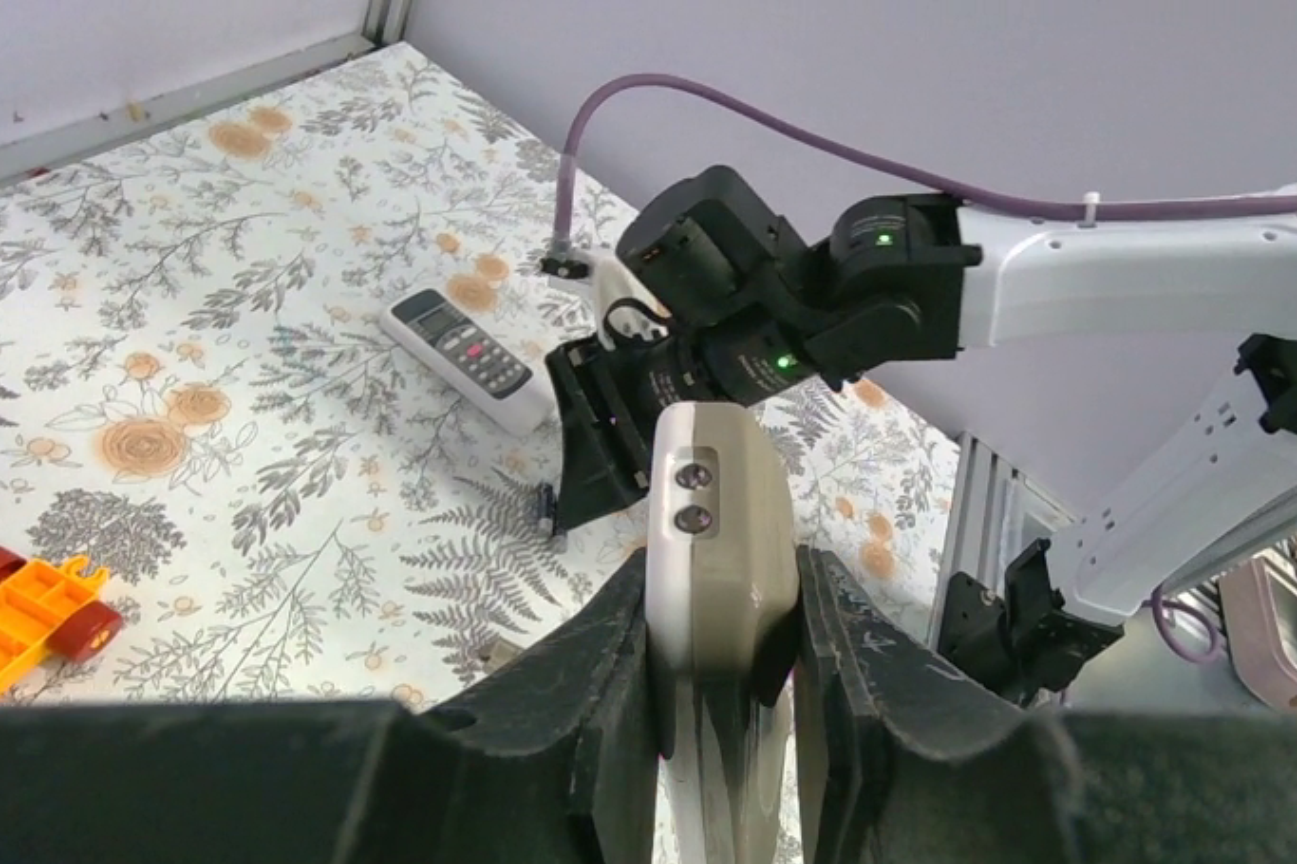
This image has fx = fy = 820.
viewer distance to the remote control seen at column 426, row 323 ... 587 mm.
